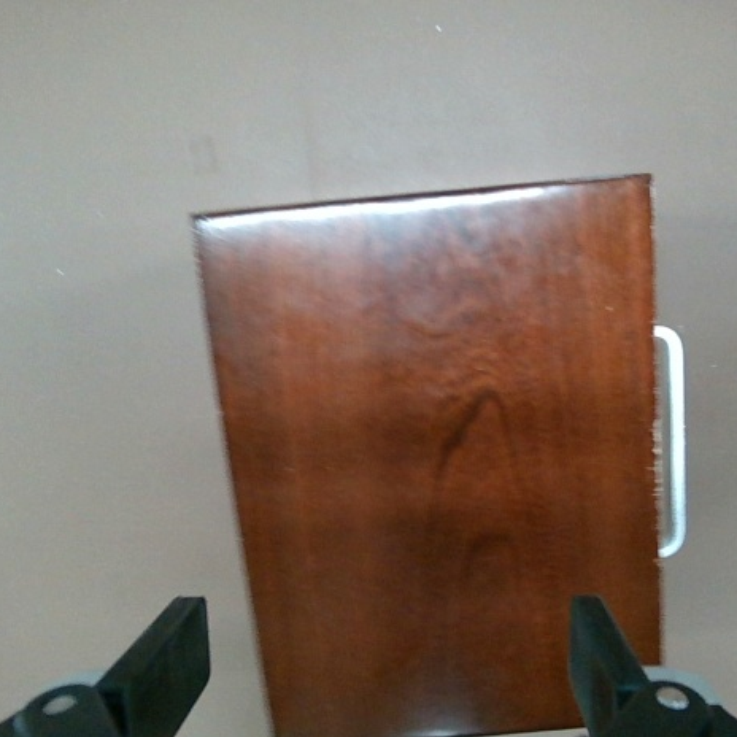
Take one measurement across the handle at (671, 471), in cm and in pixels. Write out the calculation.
Physical span ~ 21.8 cm
Opposite edges: (668, 327), (674, 553)
Span in pixels = sqrt((674 - 668)**2 + (553 - 327)**2) = 226 px
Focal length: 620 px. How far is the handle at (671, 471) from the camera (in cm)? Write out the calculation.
Distance from the camera = focal length * physical span / span in pixels = 620 * 21.8 / 226 = 59.8 cm
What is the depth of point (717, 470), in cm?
58.3
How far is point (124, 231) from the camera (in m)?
0.543
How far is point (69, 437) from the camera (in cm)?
57.6
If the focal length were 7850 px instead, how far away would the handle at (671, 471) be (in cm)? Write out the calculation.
Distance from the camera = focal length * physical span / span in pixels = 7850 * 21.8 / 226 = 757.2 cm
